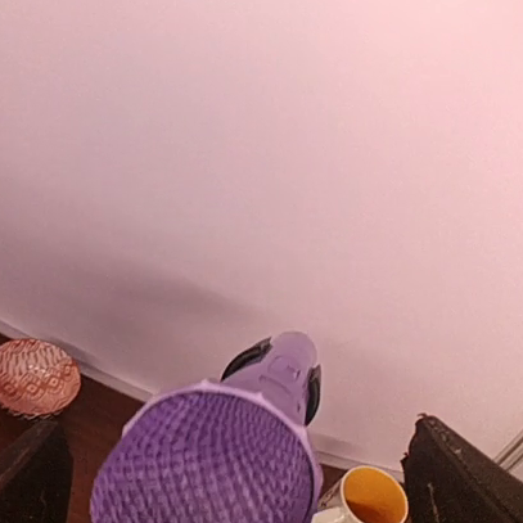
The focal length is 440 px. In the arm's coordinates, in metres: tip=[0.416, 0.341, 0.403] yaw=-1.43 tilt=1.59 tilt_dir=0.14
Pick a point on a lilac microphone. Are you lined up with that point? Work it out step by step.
Lilac microphone: pixel (206, 469)
Where the gripper would land if lowered straight down: (238, 449)
Gap right in the image ≈ -0.011 m
Gap up in the image ≈ -0.019 m
Image right, in the arm's axes = (cos(yaw), sin(yaw)) = (cos(-1.43), sin(-1.43)) = (0.140, -0.990)
Image up, in the arm's axes = (-sin(yaw), cos(yaw)) = (0.990, 0.140)
Move = gap right × image right + gap up × image up = -0.011 × (0.140, -0.990) + (-0.019) × (0.990, 0.140) = (-0.020, 0.008) m
Target = tip + move = (0.416, 0.341) + (-0.020, 0.008) = (0.396, 0.349) m
Distance to move = √((-0.020)² + 0.008²) = 0.022 m
Lined up (within 0.02 m)? 0.022 ≥ 0.02, so no
